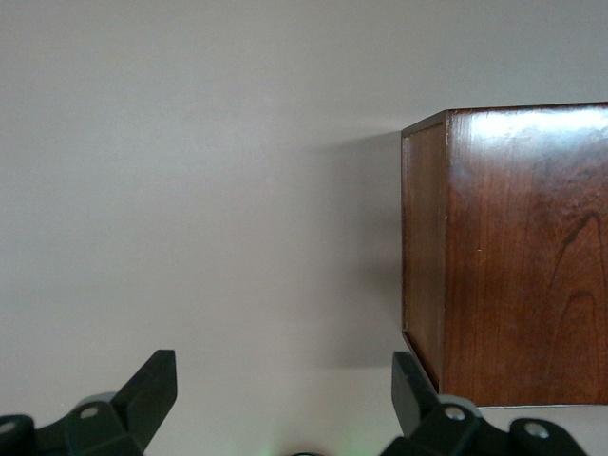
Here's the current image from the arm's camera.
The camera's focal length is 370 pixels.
Measured only along the gripper's pointing direction, how far away from the fingertips is the block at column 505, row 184 (inches)? Digits only.
9.2
If I want the jaws centered on the block vertically in the wrist view, how far up or down do I go (inches)? Digits only. Count up as positive.
+3.6
The gripper must shift which way to line up with the block, left or right?
right
